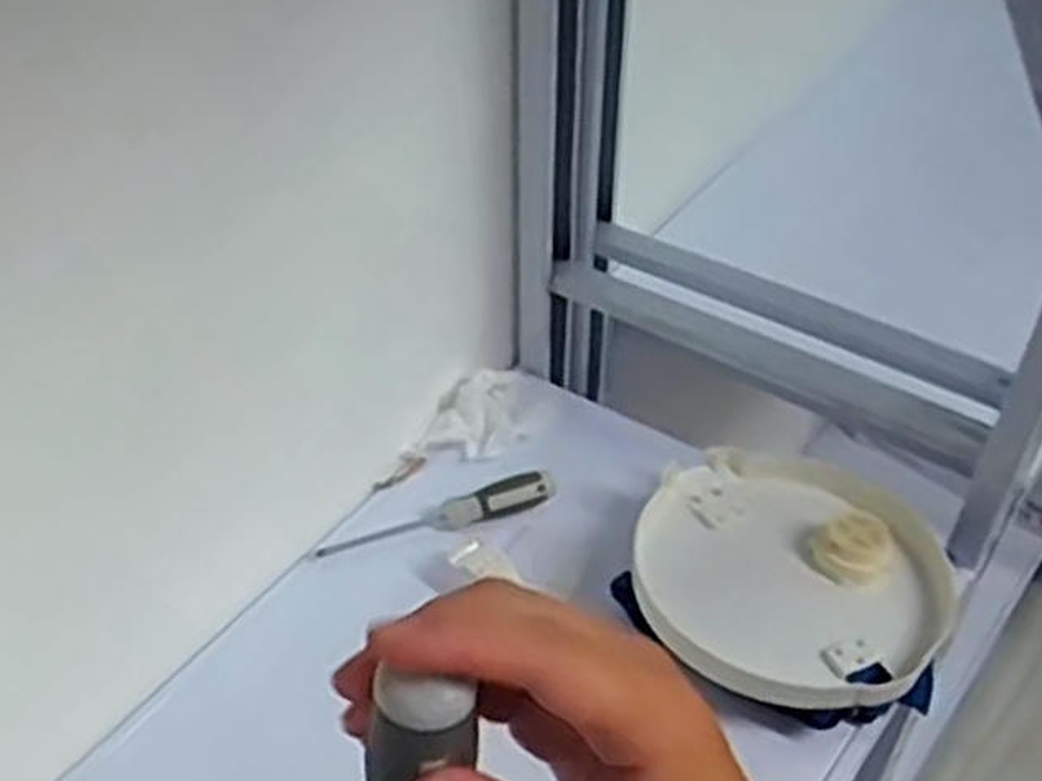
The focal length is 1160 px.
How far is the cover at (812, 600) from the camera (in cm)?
80.4
